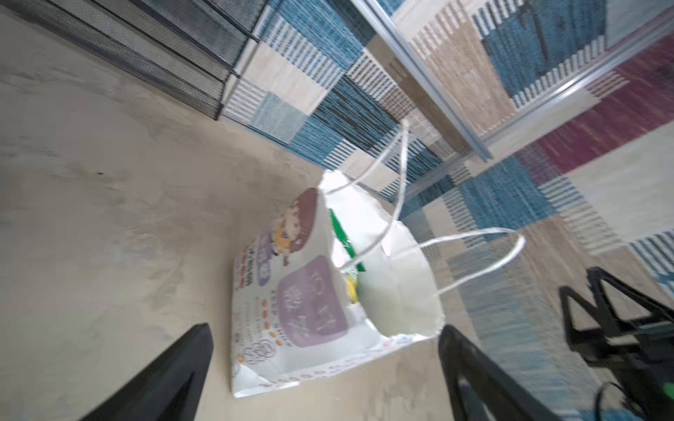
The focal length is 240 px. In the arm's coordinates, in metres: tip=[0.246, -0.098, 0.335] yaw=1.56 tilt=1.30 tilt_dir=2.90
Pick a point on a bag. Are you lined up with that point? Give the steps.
Bag: at (303, 334)
Going straight down, the gripper lands at: (142, 407)
Error right in the picture ~ 0.082 m
Error up in the picture ~ 0.045 m
Picture right, in the arm's axes = (cos(yaw), sin(yaw)) = (cos(1.56), sin(1.56)) = (0.011, 1.000)
Picture up, in the arm's axes = (-sin(yaw), cos(yaw)) = (-1.000, 0.011)
Move = error right * picture right + error up * picture up = 0.082 * (0.011, 1.000) + 0.045 * (-1.000, 0.011) = (-0.044, 0.082) m
Goal = tip + move = (0.246, -0.098) + (-0.044, 0.082) = (0.202, -0.016) m
Length of the move = sqrt((-0.044)**2 + 0.082**2) = 0.093 m
Lined up (within 0.02 m)? 0.093 >= 0.02, so no
